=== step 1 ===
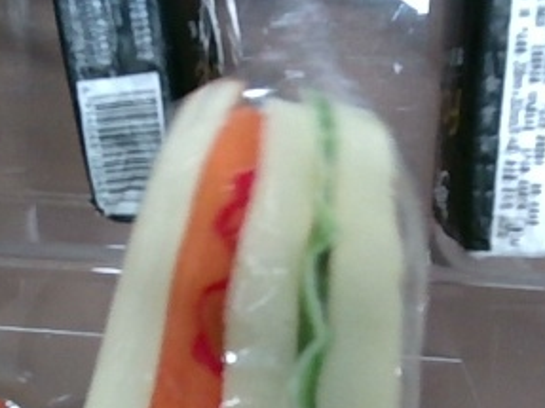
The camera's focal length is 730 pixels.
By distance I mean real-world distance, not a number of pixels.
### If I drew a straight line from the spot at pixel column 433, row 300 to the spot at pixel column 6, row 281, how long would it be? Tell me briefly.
~19.0 cm

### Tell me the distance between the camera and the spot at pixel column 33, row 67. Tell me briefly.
31.6 cm, roughly.

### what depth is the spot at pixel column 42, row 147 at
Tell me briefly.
32.0 cm, roughly.

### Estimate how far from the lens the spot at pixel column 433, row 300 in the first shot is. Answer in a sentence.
It's 31.4 cm away.

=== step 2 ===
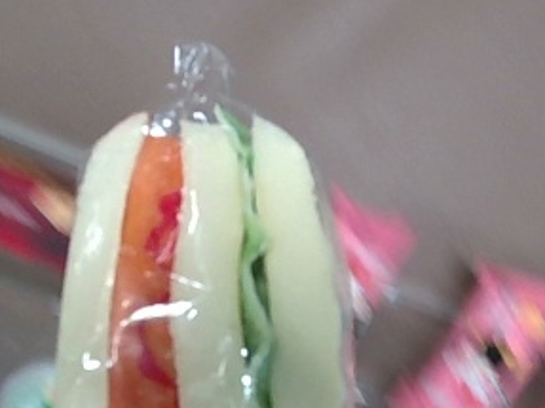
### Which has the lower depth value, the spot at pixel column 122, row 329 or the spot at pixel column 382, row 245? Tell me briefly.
the spot at pixel column 122, row 329

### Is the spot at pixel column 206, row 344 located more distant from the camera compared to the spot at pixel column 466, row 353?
no

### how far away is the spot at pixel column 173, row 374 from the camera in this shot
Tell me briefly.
Somewhere near 11.3 cm.

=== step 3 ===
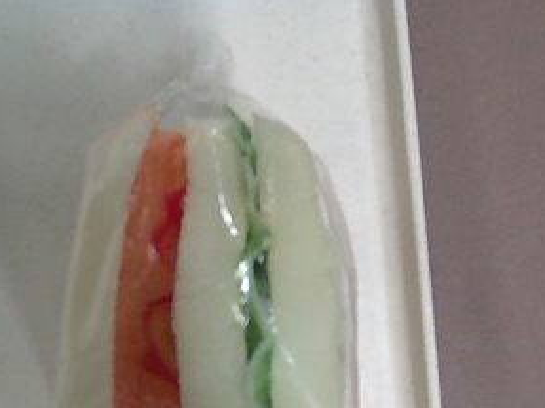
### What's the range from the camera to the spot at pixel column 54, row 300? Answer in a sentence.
It's roughly 20.0 cm from the lens.

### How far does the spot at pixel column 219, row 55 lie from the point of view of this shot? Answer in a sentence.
That's 20.3 cm.

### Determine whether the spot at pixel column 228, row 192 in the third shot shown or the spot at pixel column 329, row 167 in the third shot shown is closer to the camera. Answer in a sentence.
I'd say the spot at pixel column 228, row 192 in the third shot shown.

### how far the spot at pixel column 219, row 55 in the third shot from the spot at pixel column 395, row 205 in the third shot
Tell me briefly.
Somewhere around 6.4 cm.

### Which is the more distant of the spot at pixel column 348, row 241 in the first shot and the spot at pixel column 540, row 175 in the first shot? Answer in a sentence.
The spot at pixel column 540, row 175 in the first shot sits farther back.

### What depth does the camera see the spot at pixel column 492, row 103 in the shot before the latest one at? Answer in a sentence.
I'd say 52.3 cm.

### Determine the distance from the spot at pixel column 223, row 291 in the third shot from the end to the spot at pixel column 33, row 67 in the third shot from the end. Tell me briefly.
Close to 23.0 cm.

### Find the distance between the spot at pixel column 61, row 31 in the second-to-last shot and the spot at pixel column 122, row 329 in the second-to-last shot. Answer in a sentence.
I get 44.3 cm.

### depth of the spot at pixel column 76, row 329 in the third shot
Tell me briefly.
11.9 cm.

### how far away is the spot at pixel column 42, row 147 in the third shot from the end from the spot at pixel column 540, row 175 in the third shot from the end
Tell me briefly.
~22.1 cm

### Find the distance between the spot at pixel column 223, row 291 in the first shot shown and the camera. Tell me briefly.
Roughly 11.8 cm from the viewpoint.

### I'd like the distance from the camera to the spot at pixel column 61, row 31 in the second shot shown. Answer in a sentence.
That's 52.1 cm.

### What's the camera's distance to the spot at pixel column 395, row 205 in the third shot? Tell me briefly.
Around 21.1 cm.

